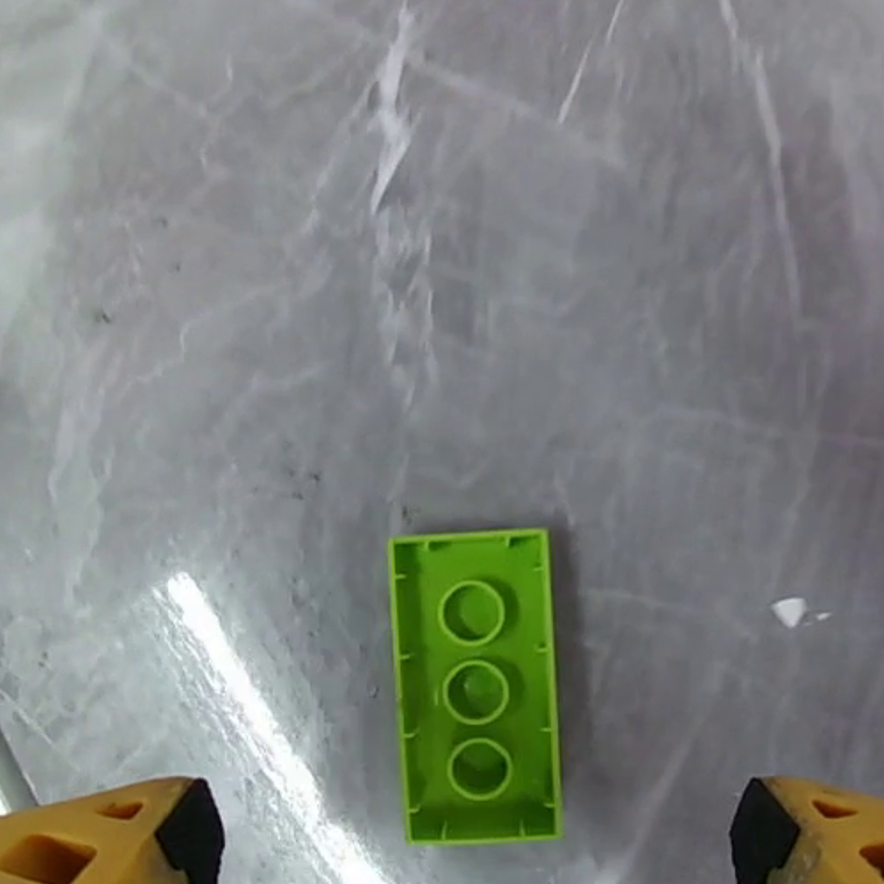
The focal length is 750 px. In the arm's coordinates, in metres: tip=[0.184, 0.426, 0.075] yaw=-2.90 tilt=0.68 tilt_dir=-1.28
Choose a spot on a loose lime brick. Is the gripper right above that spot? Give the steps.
Loose lime brick: at (477, 684)
Where the gripper would land: (494, 751)
Error right in the image: about -0.004 m
Error up in the image: about 0.014 m
Image right, in the arm's axes = (cos(yaw), sin(yaw)) = (cos(-2.90), sin(-2.90)) = (-0.971, -0.239)
Image up, in the arm's axes = (-sin(yaw), cos(yaw)) = (0.239, -0.971)
Move = error right * image right + error up * image up = -0.004 * (-0.971, -0.239) + 0.014 * (0.239, -0.971) = (0.007, -0.013) m
New position = tip + move = (0.184, 0.426) + (0.007, -0.013) = (0.191, 0.413) m
Length of the move = sqrt(0.007^2 + (-0.013)^2) = 0.015 m
Lined up (within 0.02 m)? 0.015 < 0.02, so yes
